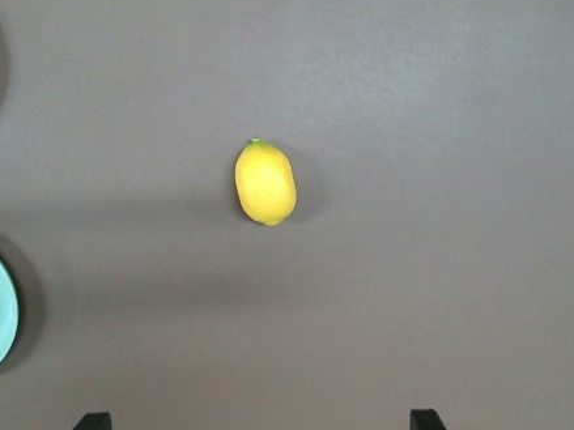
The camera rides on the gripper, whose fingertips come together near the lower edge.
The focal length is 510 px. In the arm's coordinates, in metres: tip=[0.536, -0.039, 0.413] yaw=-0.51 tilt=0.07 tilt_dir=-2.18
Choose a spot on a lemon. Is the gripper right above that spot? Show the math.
Lemon: pixel (264, 184)
Spot straight below the gripper: (284, 222)
Offset right in the image ≈ -0.018 m
Offset up in the image ≈ 0.041 m
Image right, in the arm's axes = (cos(yaw), sin(yaw)) = (cos(-0.51), sin(-0.51)) = (0.873, -0.488)
Image up, in the arm's axes = (-sin(yaw), cos(yaw)) = (0.488, 0.873)
Move = offset right * image right + offset up * image up = -0.018 * (0.873, -0.488) + 0.041 * (0.488, 0.873) = (0.004, 0.045) m
Target = tip + move = (0.536, -0.039) + (0.004, 0.045) = (0.540, 0.006) m
Length of the move = sqrt(0.004^2 + 0.045^2) = 0.045 m
Lined up (within 0.02 m)? 0.045 >= 0.02, so no
